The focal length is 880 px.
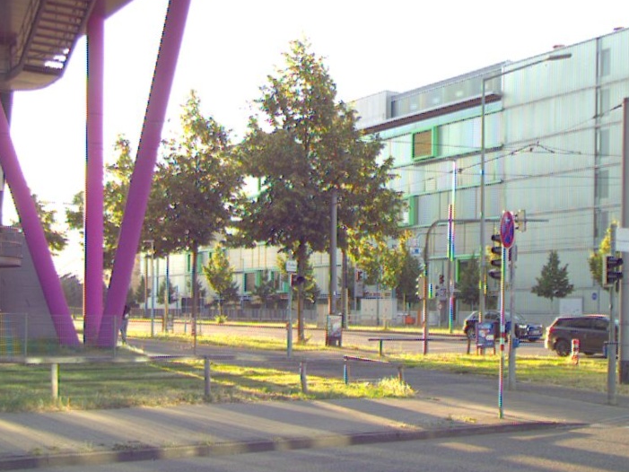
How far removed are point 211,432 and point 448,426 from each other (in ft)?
12.5

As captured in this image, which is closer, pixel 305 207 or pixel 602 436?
pixel 602 436

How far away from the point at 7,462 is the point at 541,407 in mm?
10056

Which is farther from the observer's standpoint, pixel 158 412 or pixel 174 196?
pixel 174 196

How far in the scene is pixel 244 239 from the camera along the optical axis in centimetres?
4030

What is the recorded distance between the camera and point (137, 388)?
16.1m

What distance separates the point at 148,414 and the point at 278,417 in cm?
183

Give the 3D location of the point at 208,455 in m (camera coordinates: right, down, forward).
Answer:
(-1.18, 2.34, 9.58)

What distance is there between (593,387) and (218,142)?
33.1 meters

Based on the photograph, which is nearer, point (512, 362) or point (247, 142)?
point (512, 362)

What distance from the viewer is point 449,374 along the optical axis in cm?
2147

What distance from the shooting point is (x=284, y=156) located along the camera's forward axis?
37.7m

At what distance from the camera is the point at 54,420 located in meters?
11.1

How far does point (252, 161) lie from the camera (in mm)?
40154

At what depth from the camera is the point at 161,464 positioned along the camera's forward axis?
9.08 meters

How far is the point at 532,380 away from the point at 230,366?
7.19 meters

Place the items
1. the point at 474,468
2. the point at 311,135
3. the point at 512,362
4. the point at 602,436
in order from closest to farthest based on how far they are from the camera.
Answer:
the point at 474,468 → the point at 602,436 → the point at 512,362 → the point at 311,135

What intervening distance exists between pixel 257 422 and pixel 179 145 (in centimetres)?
4202

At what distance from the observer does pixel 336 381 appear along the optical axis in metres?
18.6

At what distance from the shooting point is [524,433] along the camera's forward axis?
39.8 feet

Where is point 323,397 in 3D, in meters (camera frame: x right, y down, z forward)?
(0.14, 2.64, 14.88)

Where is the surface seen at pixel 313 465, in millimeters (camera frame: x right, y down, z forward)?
(-13, 2267, 8966)

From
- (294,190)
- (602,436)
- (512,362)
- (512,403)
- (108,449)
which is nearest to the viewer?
(108,449)
